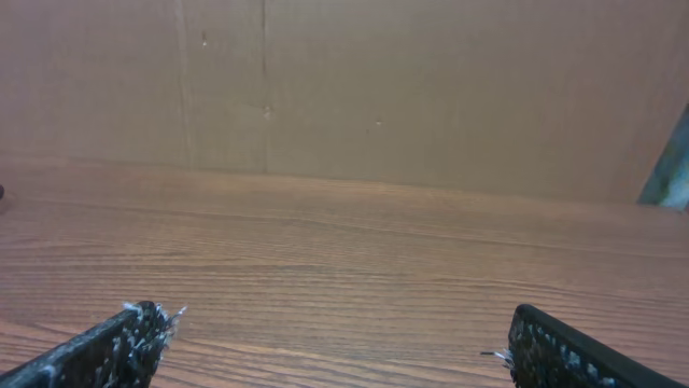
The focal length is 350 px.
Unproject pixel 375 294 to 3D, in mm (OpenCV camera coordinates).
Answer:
(36, 108, 370)

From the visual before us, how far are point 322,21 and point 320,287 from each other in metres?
0.40

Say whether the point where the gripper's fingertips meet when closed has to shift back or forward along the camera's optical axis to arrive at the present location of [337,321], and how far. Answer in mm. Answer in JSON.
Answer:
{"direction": "forward", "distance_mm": 239}

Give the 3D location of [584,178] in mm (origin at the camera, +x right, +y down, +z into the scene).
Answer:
(422, -24, 602)

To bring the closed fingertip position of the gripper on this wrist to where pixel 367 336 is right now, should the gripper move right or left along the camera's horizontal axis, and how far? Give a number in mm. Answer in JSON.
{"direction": "right", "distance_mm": 24}

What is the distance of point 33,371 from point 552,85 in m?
0.65

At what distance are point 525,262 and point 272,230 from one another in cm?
32.8

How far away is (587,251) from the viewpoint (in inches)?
18.30

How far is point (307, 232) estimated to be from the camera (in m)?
0.47

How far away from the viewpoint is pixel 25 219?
466mm

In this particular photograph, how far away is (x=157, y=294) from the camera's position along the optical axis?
1.156ft

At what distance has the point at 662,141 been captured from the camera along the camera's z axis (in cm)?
56.6

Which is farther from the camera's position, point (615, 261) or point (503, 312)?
point (615, 261)

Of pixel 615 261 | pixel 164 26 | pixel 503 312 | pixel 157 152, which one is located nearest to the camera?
pixel 503 312

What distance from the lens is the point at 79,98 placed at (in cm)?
61.7

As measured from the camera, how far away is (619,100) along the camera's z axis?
547 millimetres

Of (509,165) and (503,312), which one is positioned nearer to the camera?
(503,312)

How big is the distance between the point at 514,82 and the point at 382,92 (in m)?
0.21

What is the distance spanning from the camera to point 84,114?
628mm

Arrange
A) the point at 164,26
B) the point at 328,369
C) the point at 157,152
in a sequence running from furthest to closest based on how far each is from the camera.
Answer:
the point at 157,152 → the point at 164,26 → the point at 328,369

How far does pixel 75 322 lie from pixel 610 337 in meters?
0.50

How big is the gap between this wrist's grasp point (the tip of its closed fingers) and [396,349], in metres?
0.24

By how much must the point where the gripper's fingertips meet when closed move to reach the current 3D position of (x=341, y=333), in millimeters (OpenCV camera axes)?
(1, 95, 226)

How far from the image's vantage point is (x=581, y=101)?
1.811 feet

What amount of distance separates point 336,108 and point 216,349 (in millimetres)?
412

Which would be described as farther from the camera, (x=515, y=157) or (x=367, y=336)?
(x=515, y=157)

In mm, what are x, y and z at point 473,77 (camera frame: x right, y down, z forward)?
(209, -183, 551)
